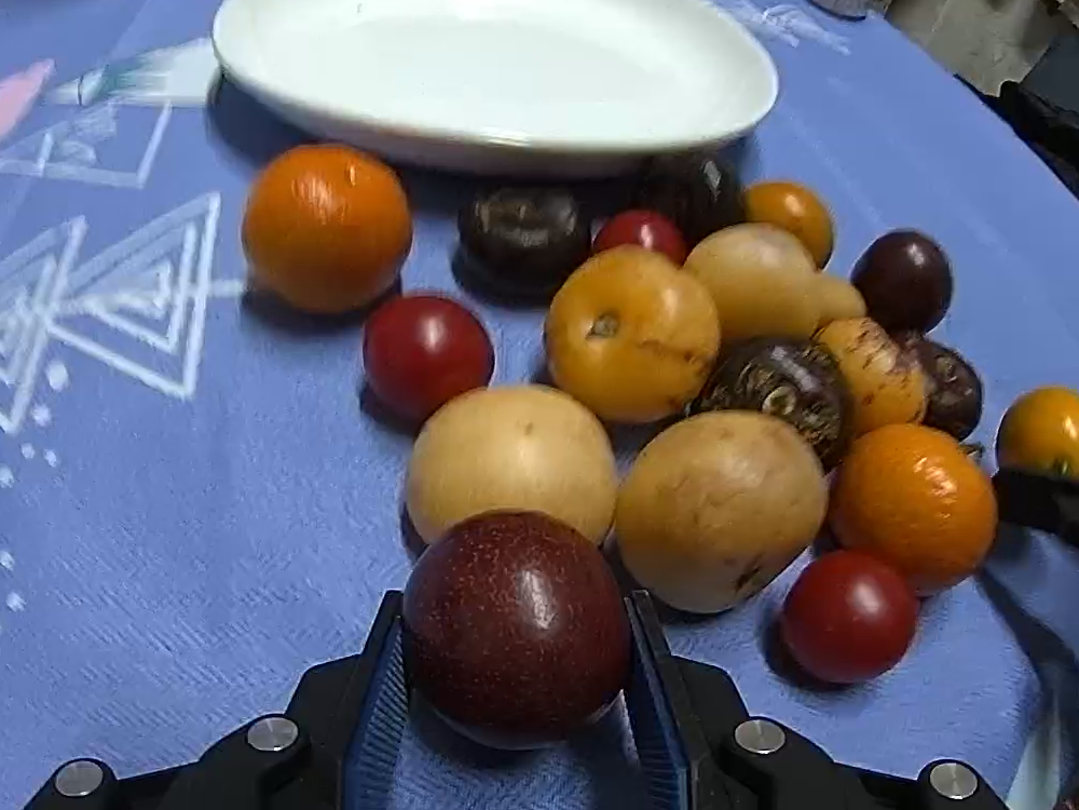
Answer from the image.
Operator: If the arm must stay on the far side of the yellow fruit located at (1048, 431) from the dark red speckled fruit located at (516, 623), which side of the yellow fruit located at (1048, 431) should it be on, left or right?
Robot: right
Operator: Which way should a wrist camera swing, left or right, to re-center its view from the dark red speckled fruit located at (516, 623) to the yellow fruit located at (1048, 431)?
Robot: right
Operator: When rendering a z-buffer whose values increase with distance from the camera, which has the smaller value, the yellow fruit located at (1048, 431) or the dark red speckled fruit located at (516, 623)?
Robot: the dark red speckled fruit
